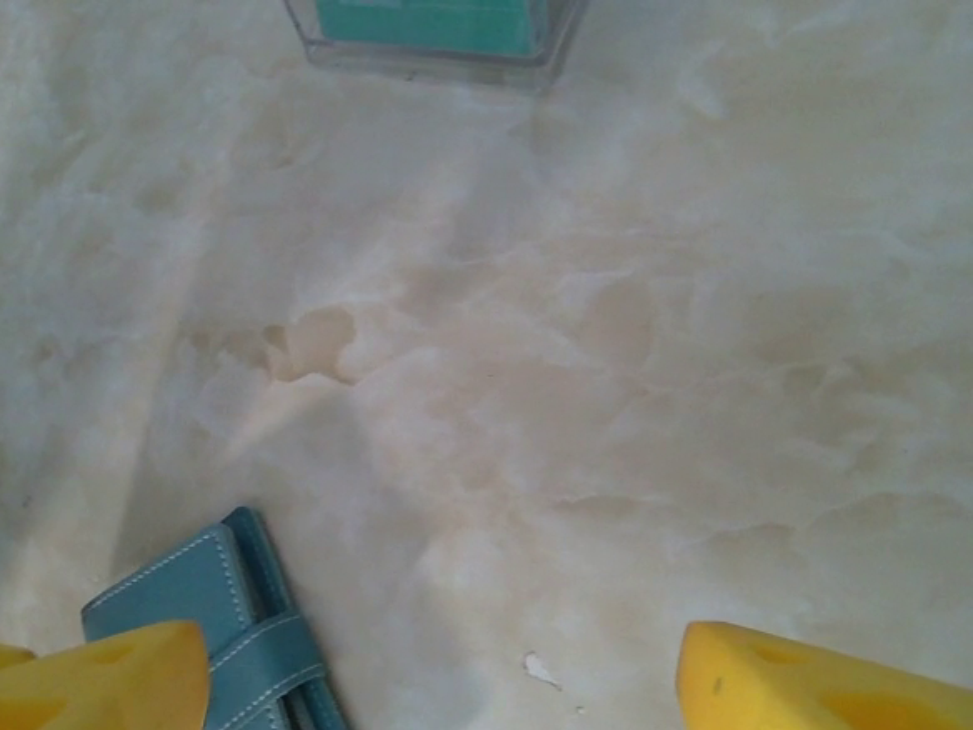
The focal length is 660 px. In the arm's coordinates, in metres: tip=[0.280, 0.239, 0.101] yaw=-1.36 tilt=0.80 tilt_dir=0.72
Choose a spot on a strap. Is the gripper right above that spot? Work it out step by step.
Strap: at (270, 659)
Spot straight below the gripper: (597, 609)
Offset right in the image ≈ -0.092 m
Offset up in the image ≈ -0.015 m
Image right, in the arm's axes = (cos(yaw), sin(yaw)) = (cos(-1.36), sin(-1.36)) = (0.209, -0.978)
Image up, in the arm's axes = (-sin(yaw), cos(yaw)) = (0.978, 0.209)
Move = offset right × image right + offset up × image up = -0.092 × (0.209, -0.978) + (-0.015) × (0.978, 0.209) = (-0.034, 0.087) m
New position = tip + move = (0.280, 0.239) + (-0.034, 0.087) = (0.246, 0.326) m
Distance to move = √((-0.034)² + 0.087²) = 0.093 m
Lined up (within 0.02 m)? 0.093 ≥ 0.02, so no
